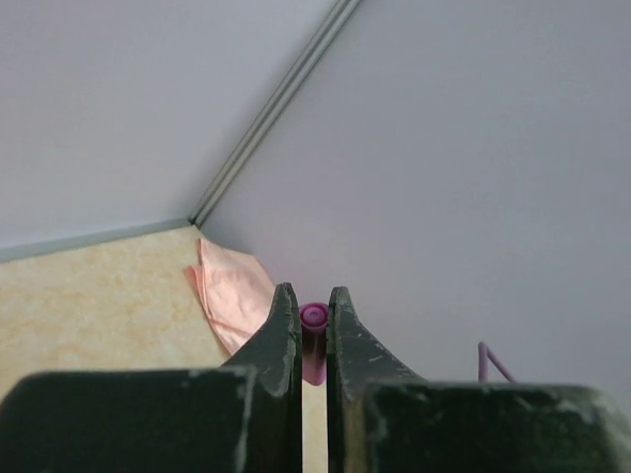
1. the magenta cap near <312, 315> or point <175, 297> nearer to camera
The magenta cap near <312, 315>.
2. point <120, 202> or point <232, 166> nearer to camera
Point <120, 202>.
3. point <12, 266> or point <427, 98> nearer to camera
Point <12, 266>.
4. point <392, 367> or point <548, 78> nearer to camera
Point <392, 367>.
